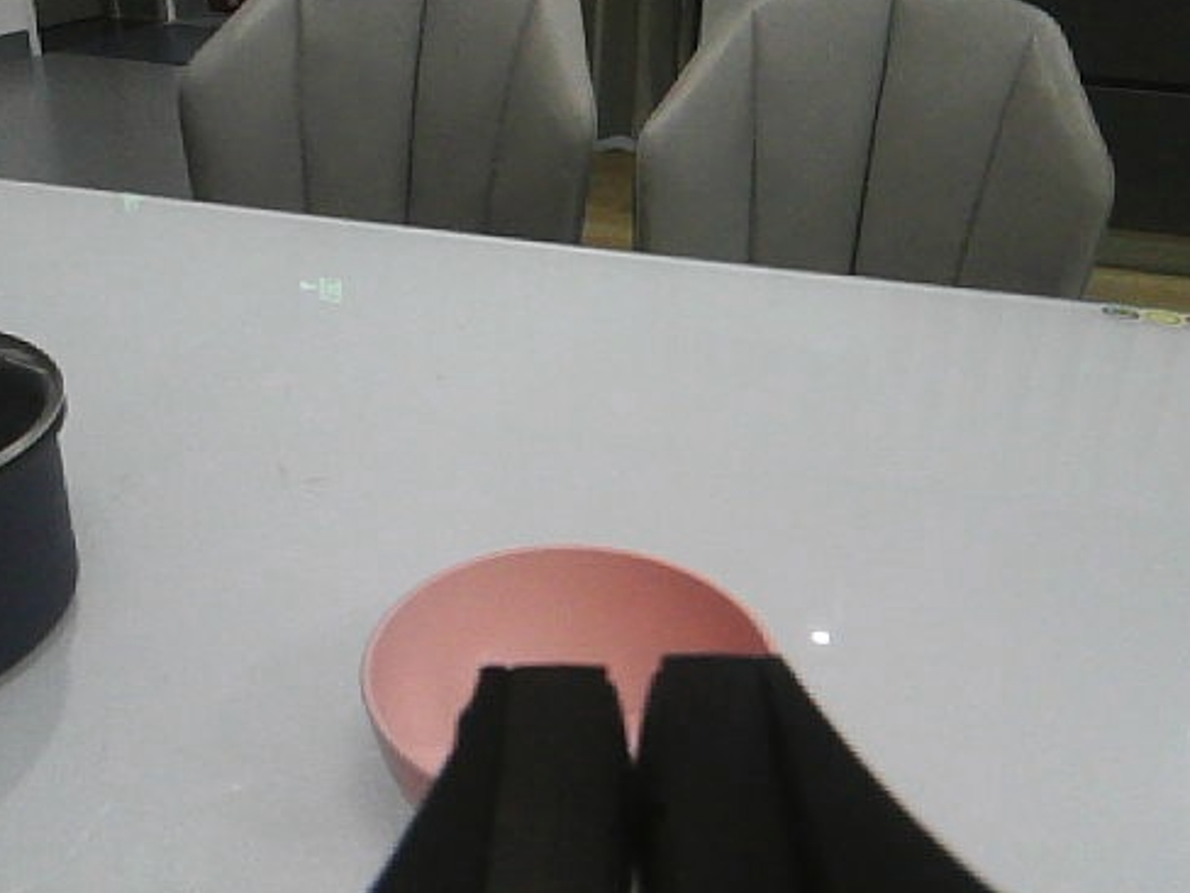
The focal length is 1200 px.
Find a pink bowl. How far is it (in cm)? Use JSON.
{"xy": [554, 603], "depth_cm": 44.9}
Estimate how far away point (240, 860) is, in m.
0.388
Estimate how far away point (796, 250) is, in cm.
135.3
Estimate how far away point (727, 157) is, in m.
1.296
